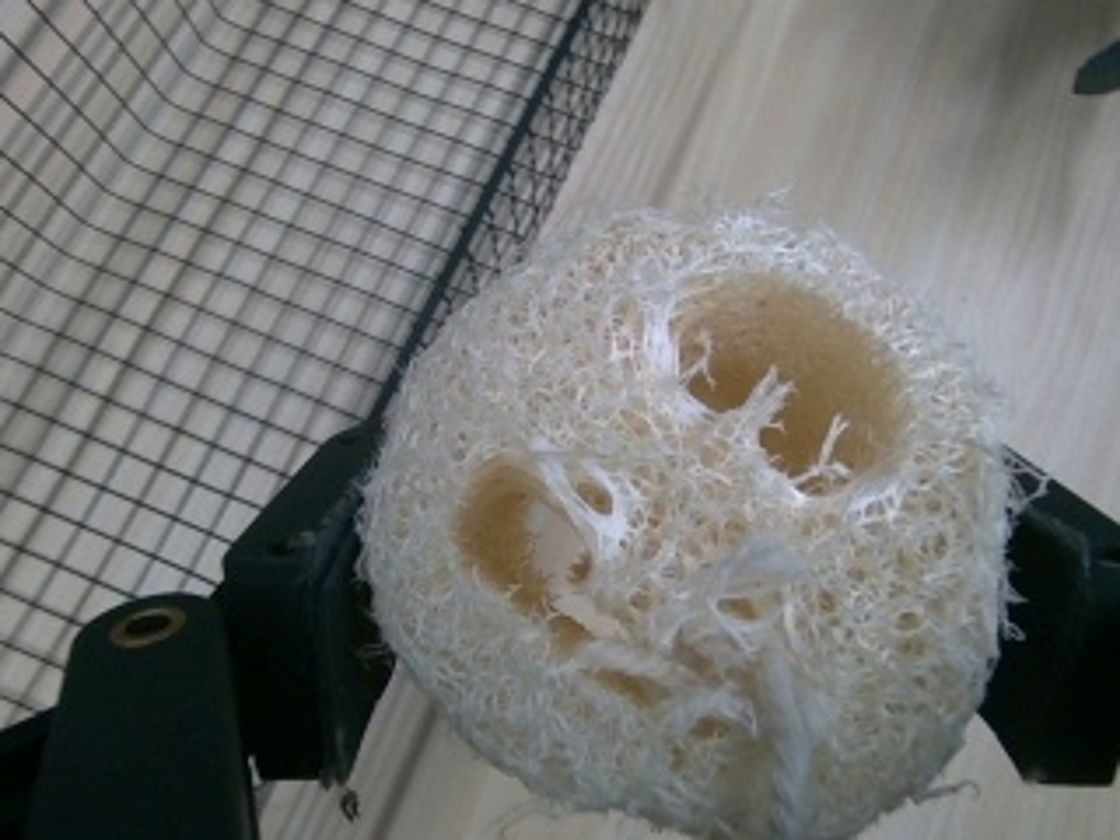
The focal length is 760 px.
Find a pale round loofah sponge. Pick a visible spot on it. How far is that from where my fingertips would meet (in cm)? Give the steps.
Where the fingertips would meet: pixel (653, 470), depth ≈ 11.4 cm
Pale round loofah sponge: pixel (687, 516), depth ≈ 6.5 cm
Ahead = object depth - fingertip depth = 6.5 - 11.4 = -4.9 cm
Right of the fingertips ≈ -0.1 cm
Down from the fingertips ≈ 0.1 cm
Straight-line distance = √(ahead² + right² + down²) = √((-4.9)² + (-0.1)² + 0.1²) = 4.9 cm
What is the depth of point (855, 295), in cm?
7.4
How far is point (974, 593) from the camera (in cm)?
6.5
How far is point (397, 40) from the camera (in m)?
0.28
